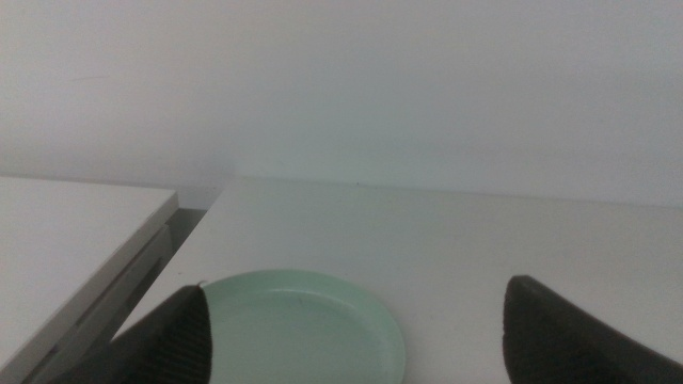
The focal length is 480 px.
Operator: How far is the mint green bowl at (304, 331) displaced sideways from the gripper fingers? Answer in a sentence.
Robot: Relative to the jaws, the side-to-side position of the mint green bowl at (304, 331) is 3.4 cm to the left.
Operator: How far in front of the end effector tip, along its axis, is the mint green bowl at (304, 331)? Answer in a sentence.
Robot: The approach-axis offset between the TCP and the mint green bowl at (304, 331) is 23.0 cm.
Operator: To have my jaws aim straight at the mint green bowl at (304, 331), which way in my camera view: up or down? Answer in a sentence.
Robot: In the gripper's camera frame, the direction toward the mint green bowl at (304, 331) is down.
